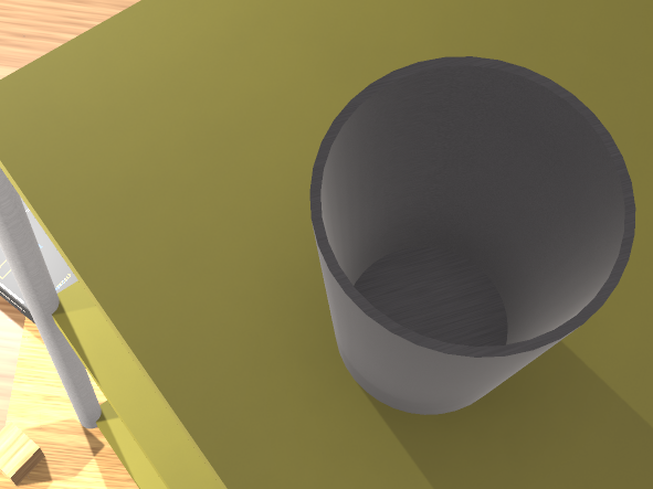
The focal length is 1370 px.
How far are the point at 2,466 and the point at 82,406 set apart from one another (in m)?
0.068

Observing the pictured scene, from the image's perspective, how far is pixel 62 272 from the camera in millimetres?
928

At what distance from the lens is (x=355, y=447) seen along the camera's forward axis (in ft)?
1.512

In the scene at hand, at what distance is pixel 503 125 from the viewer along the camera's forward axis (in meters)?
0.413

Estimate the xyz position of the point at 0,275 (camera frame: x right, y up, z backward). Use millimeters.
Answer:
(-219, -21, -925)

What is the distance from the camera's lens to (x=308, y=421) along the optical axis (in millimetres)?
463

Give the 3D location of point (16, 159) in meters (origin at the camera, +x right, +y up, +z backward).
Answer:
(-0.111, 0.030, -0.493)

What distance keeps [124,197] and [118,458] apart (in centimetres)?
45.6

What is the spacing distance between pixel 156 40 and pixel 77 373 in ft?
1.109

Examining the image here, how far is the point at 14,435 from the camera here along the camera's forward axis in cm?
88.8

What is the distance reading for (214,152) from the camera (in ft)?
1.635

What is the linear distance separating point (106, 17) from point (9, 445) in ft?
1.117

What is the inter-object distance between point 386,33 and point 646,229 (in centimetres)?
12.2

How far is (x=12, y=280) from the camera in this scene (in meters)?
0.924

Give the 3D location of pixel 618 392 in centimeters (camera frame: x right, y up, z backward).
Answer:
(10.1, -5.1, -47.3)

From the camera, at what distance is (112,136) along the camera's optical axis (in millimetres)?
499

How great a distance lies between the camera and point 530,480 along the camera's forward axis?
460 mm
